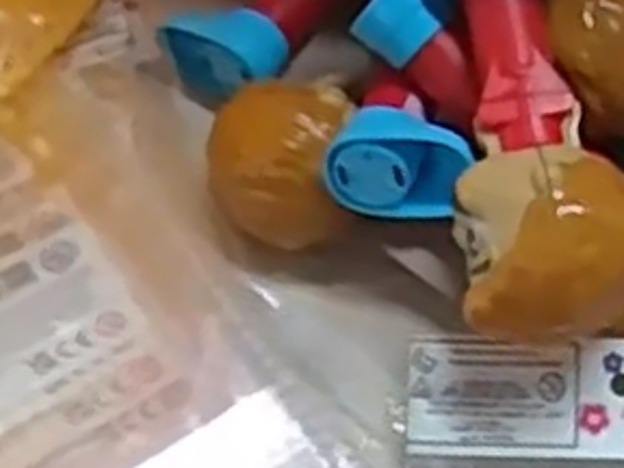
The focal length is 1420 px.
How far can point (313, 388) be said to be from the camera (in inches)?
14.15

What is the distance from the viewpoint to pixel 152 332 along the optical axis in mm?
367

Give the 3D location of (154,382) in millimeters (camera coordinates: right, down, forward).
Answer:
(-38, 37, 359)

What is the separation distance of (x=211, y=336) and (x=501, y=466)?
0.267 feet

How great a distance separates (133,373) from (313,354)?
45mm

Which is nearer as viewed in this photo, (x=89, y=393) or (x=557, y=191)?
(x=557, y=191)

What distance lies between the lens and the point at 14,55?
37.5 centimetres

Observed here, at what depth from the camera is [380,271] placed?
0.382 meters

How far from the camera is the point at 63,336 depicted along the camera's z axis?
14.42 inches

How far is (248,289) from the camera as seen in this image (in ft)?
1.231

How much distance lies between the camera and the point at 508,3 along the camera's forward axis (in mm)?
339

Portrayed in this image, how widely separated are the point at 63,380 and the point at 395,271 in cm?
9.0

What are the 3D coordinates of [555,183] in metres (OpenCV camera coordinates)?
(0.054, -0.011, 0.307)

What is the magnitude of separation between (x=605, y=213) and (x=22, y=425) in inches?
5.88

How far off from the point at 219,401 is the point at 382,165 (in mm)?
71

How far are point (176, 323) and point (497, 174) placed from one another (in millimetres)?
100

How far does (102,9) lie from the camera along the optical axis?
0.424 m

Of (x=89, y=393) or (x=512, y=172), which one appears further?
(x=89, y=393)

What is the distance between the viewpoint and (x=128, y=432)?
0.351 m

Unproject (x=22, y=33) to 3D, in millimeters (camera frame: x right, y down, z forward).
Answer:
(-73, -51, 372)
